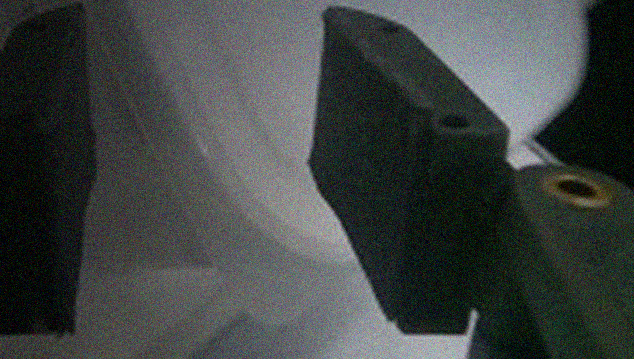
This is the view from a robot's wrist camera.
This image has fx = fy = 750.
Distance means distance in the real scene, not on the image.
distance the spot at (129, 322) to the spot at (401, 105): 28.7 cm.
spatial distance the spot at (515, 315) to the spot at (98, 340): 28.9 cm.
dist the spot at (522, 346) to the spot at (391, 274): 1.8 cm.
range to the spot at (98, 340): 33.9 cm.
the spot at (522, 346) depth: 8.3 cm.
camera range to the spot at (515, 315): 8.3 cm.
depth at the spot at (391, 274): 9.5 cm.
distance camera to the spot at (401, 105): 9.2 cm.
